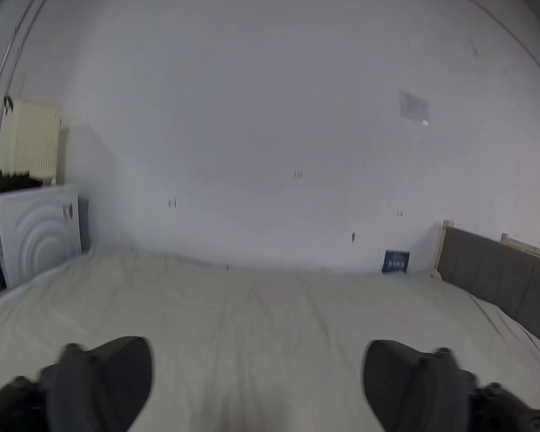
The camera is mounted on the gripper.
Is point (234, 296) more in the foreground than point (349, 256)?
yes
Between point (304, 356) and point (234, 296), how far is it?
Roughly 35.2 centimeters in a straight line.
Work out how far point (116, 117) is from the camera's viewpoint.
Maybe 106.4 centimeters.
